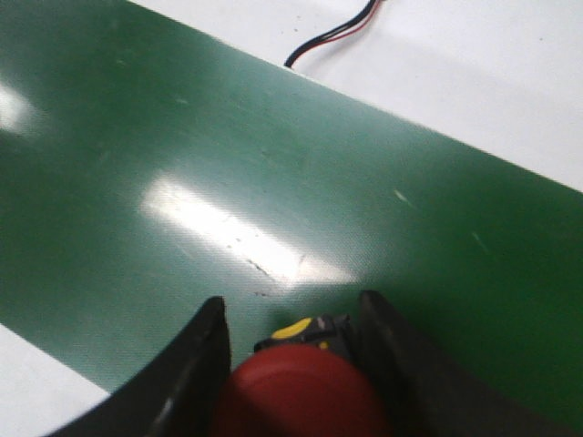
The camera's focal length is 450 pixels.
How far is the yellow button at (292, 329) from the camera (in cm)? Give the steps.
Actual size ≈ 1.1 cm
Endpoints: (274, 338), (311, 321)
Size in the image = √((311 − 274)² + (338 − 321)²) = 41 px
Depth = focal length × actual size / size in the image = 450 × 1.1 / 41 = 12.1 cm
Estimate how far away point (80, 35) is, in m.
0.201
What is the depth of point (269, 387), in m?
0.091
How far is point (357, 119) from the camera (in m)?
0.180
